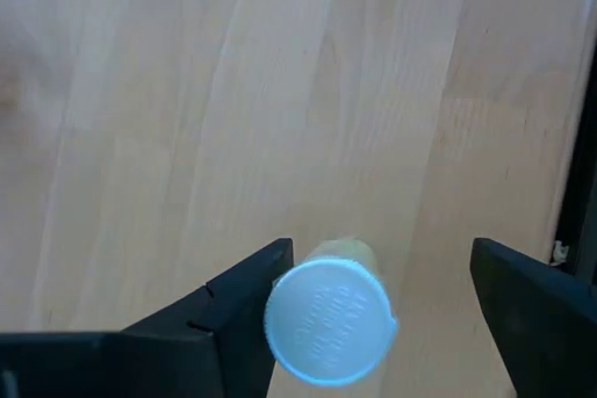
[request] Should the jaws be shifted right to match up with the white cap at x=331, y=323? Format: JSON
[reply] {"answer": false}
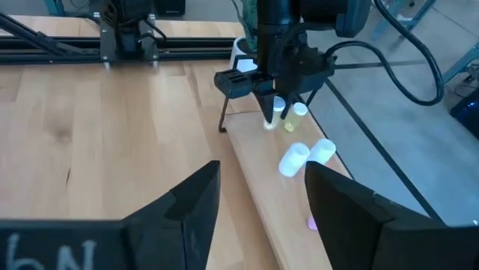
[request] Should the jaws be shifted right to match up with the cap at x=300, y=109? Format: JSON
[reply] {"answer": true}
